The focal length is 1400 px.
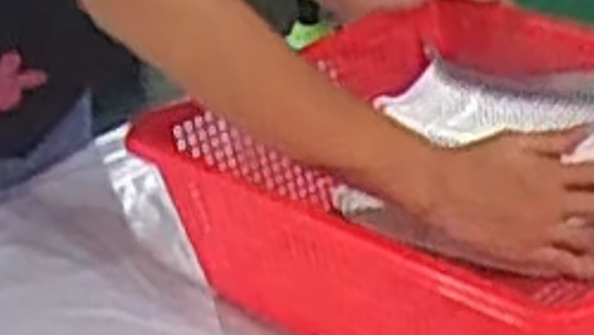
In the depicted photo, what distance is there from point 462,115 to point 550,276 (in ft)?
0.458

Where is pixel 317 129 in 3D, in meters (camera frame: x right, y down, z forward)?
(0.013, -0.024, 0.875)

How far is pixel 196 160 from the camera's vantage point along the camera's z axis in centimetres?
85.3

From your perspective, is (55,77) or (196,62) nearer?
(196,62)

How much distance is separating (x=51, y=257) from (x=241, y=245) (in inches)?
8.48

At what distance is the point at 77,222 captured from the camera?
1064 mm

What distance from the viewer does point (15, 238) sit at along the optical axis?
41.96 inches

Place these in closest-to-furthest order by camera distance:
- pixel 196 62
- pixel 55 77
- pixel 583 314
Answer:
pixel 583 314
pixel 196 62
pixel 55 77

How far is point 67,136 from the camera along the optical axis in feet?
3.751

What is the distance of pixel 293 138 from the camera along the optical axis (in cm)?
88.8

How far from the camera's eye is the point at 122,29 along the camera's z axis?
0.805 meters

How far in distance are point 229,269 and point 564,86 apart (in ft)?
0.883

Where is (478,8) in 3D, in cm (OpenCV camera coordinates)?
(13.3, -11.7, 102.6)

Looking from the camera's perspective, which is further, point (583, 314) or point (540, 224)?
point (540, 224)

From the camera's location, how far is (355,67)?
42.47 inches

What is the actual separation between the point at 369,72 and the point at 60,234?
0.862ft

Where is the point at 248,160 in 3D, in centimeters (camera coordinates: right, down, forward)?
(-2.8, -0.4, 82.6)

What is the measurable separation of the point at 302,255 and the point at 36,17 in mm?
312

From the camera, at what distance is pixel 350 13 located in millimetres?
1102

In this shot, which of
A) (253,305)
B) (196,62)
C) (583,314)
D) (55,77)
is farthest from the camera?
(55,77)

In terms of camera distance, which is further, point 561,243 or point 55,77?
point 55,77

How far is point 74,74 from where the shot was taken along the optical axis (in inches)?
42.53

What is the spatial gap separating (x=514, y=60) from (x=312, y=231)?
30.4 cm
